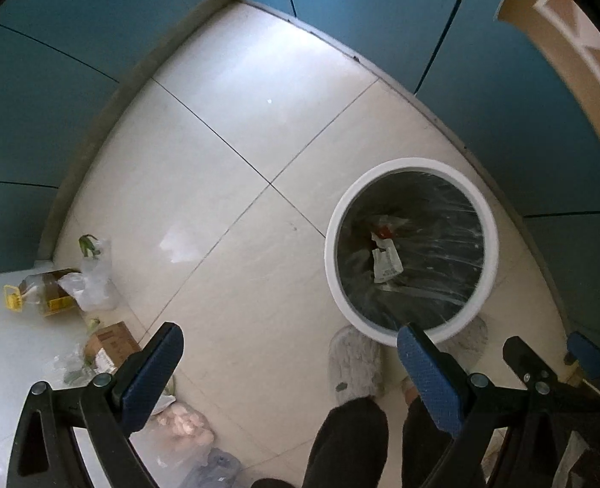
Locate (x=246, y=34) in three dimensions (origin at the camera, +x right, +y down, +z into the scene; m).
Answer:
(-0.142, -0.601, 0.568)

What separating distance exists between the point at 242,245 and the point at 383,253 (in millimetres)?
312

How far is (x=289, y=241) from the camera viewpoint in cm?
57.9

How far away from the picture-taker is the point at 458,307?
1.045ft

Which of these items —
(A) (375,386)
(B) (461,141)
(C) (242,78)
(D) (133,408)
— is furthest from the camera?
(C) (242,78)

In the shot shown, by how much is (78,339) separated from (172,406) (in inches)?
16.83

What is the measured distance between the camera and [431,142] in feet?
1.707

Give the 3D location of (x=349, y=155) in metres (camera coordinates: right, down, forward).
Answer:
(0.109, -0.194, 0.552)

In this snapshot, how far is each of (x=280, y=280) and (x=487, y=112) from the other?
528mm

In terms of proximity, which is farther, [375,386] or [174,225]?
[174,225]

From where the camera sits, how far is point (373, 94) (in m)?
0.534

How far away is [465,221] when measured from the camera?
0.331 metres

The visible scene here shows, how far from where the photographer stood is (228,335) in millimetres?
612

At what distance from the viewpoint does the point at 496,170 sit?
0.391 meters

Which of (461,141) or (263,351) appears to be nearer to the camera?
(461,141)

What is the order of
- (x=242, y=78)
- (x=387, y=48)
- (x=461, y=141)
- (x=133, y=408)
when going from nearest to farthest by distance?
1. (x=133, y=408)
2. (x=387, y=48)
3. (x=461, y=141)
4. (x=242, y=78)

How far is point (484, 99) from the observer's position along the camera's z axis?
0.276 meters

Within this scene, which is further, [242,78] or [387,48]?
[242,78]

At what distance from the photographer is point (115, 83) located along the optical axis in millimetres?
522

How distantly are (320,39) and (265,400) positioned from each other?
3.155ft

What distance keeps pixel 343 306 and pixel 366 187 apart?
153 mm

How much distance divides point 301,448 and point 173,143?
3.058 ft

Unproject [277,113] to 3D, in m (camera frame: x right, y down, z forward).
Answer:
(-0.049, -0.307, 0.569)
